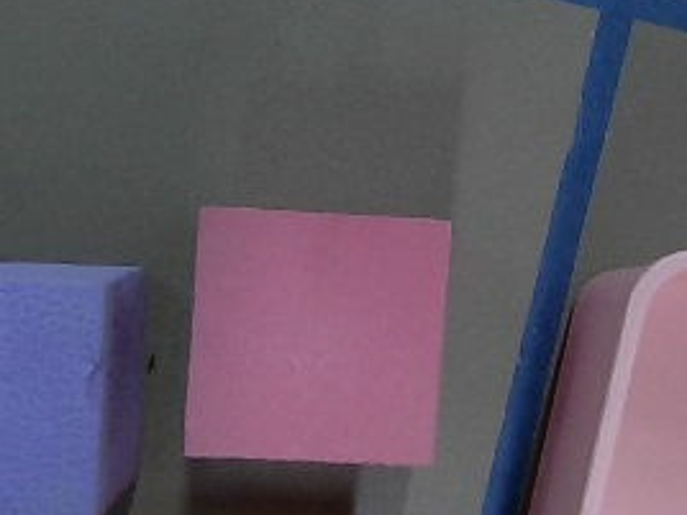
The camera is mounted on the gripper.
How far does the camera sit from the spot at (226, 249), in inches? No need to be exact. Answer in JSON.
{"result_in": 11}
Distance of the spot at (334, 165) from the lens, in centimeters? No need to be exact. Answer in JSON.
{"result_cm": 34}
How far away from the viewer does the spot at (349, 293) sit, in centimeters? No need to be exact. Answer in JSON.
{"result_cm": 28}
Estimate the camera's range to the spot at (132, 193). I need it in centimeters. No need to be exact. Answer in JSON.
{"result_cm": 34}
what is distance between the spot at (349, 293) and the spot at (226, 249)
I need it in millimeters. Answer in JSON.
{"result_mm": 31}
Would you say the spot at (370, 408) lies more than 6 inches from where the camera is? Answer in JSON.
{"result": true}
